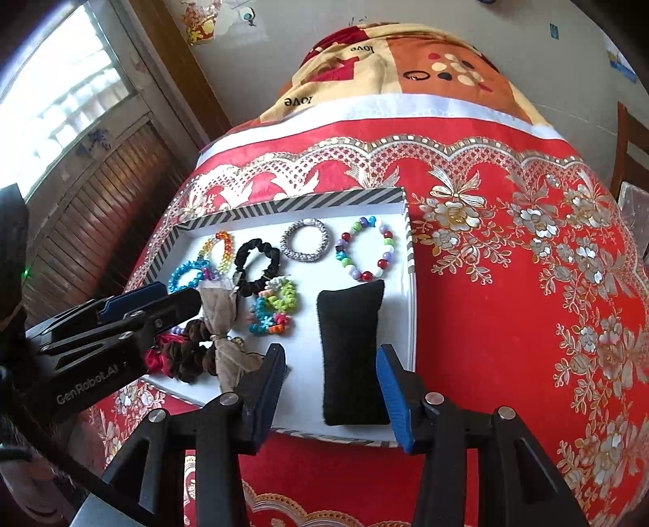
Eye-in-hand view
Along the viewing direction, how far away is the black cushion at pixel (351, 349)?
16.8 cm
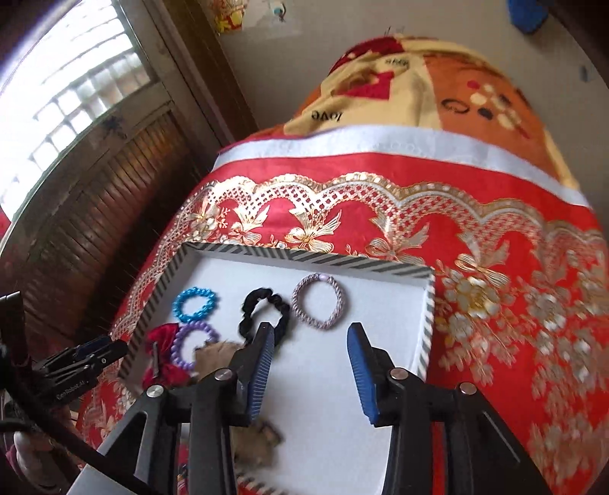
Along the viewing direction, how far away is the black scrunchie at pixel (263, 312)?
25.4 cm
